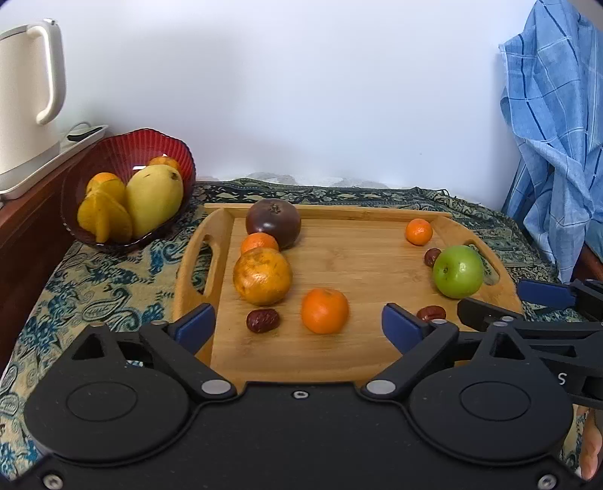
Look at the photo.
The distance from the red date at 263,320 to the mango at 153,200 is eight inches.
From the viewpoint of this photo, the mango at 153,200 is twelve inches away.
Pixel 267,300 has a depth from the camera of nine inches.
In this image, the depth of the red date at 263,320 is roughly nine inches.
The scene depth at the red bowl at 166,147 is sixteen inches.
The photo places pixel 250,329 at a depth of nine inches.
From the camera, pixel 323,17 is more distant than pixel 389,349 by seven inches.
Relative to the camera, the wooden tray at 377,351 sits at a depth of nine inches.
